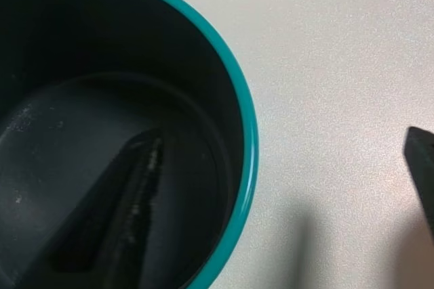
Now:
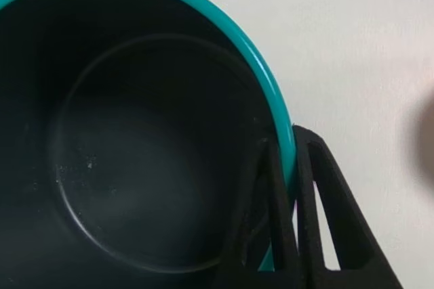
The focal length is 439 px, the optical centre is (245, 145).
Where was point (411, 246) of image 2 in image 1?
out of view
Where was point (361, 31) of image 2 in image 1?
[328, 117]
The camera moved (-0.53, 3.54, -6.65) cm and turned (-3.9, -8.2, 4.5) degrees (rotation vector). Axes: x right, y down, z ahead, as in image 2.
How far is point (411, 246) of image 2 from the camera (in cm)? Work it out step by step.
Match in image 1: out of view, so can't triangulate
Depth by eye ≈ 21.4 cm
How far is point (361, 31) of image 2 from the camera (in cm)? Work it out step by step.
Match in image 1: (328, 117)
Lens distortion: small
Without the rotation = (328, 117) rotated by (3.9, 8.2, -4.5) degrees = (392, 76)
Disparity in y = 76 - 31 = 45 px
Pixels from centre = 76 - 145 = -69 px
Depth = (focal length × move down - pixels from centre × move ahead) / disparity = (439 × 3.54 - (-69) × (-6.65)) / 45 = (1554.06 - 458.85) / 45 = 1095.21 / 45 = 24.3 cm
